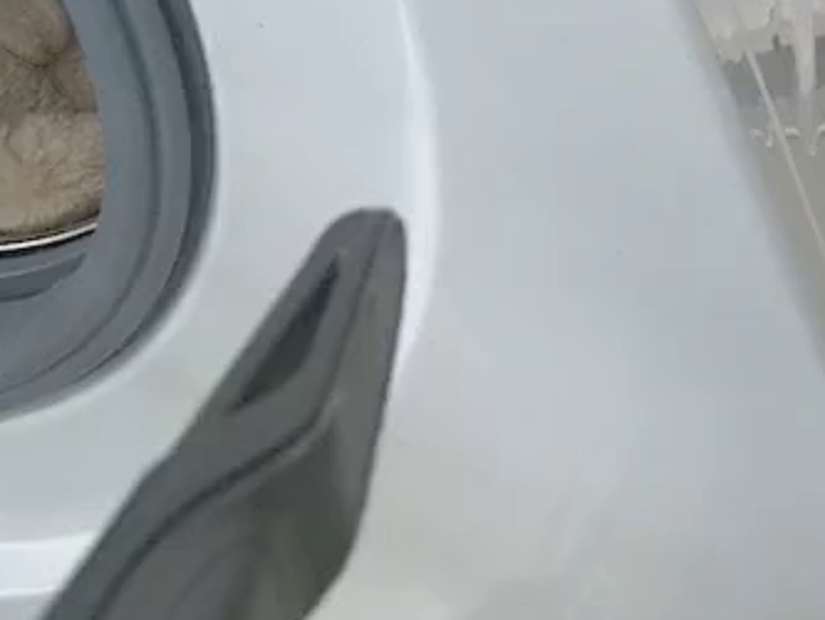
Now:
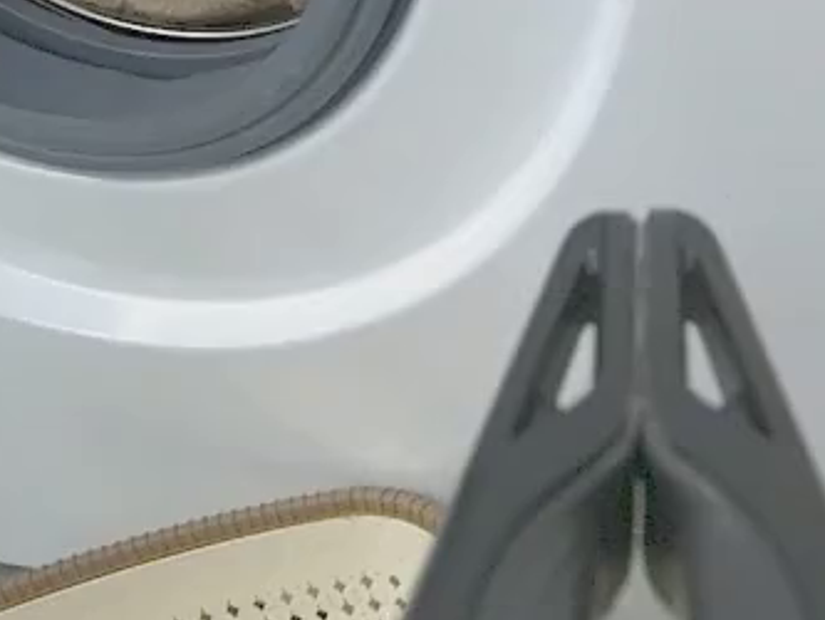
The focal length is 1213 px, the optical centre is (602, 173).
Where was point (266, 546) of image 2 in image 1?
out of view
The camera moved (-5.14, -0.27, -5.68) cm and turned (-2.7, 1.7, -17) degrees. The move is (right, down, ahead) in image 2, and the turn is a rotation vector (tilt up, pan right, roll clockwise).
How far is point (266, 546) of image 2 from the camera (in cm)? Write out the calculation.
Match in image 1: out of view, so can't triangulate
Estimated depth: about 55.1 cm
